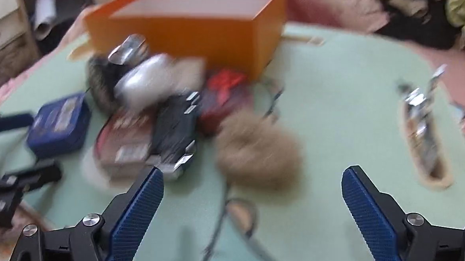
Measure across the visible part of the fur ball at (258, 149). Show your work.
Physical size: about 5.2 cm
Edge pixels: (215, 143), (301, 156)
Size in pixels = sqrt((301 - 215)^2 + (156 - 143)^2) = 87 px
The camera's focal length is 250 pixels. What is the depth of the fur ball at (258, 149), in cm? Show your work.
Depth = focal length * physical size / size in pixels = 250 * 5.2 / 87 = 14.9 cm
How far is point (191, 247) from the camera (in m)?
0.117
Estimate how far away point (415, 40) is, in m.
0.767
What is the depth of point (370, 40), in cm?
31.2
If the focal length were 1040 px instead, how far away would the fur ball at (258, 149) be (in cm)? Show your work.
Depth = focal length * physical size / size in pixels = 1040 * 5.2 / 87 = 62.2 cm
